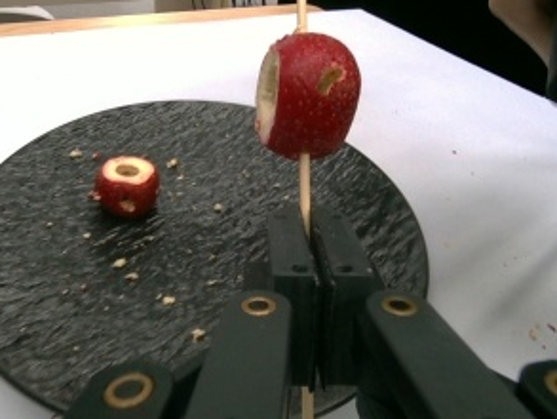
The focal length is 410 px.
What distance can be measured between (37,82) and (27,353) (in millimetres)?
241

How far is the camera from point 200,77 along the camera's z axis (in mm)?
349

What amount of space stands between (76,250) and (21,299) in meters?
0.033

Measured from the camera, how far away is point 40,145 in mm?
211

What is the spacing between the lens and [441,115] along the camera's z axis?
1.185 feet

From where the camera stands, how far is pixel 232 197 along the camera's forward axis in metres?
0.225

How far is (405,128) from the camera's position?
0.335 metres

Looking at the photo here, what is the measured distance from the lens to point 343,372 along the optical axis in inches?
3.15

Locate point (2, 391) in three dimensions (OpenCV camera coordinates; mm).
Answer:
(-97, 64, 140)

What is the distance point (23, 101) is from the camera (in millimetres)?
280

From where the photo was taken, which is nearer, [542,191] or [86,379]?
[86,379]

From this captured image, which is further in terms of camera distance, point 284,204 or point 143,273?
point 284,204

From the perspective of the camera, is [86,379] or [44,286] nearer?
[86,379]

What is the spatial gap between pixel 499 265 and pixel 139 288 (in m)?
0.189

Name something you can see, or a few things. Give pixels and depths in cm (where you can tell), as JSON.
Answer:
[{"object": "black slate plate", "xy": [12, 265], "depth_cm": 15.8}, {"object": "white tabletop", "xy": [466, 151], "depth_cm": 32.0}, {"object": "cored red fruit", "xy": [308, 96]}, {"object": "skewer", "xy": [303, 183]}]

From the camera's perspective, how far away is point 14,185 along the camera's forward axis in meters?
0.189

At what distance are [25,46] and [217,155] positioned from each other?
0.229m

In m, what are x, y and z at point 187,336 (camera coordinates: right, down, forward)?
(-0.035, 0.048, 0.155)
